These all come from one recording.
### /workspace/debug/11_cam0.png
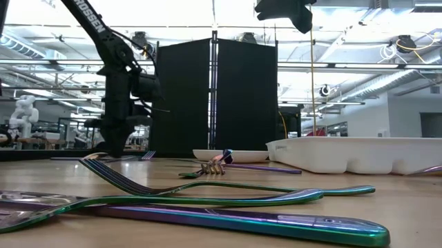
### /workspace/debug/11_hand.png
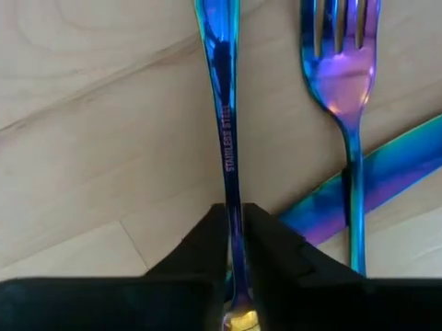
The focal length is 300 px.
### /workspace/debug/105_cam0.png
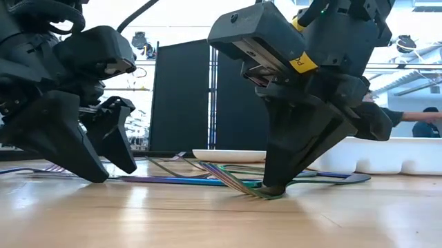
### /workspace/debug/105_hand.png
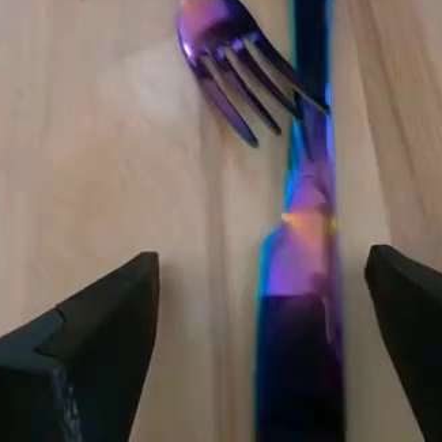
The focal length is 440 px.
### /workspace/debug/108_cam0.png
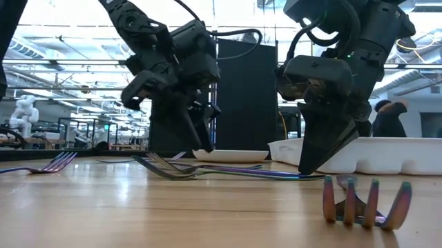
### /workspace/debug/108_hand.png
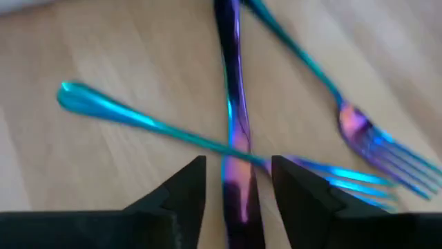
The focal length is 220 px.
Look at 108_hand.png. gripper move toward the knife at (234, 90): left 0.003 meters; up 0.028 meters; forward 0.048 meters
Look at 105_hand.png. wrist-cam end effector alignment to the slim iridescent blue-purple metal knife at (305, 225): right 0.008 meters; up 0.013 meters
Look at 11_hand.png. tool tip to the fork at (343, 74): 0.062 meters
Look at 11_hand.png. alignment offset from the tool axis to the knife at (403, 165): right 0.060 meters; up 0.019 meters
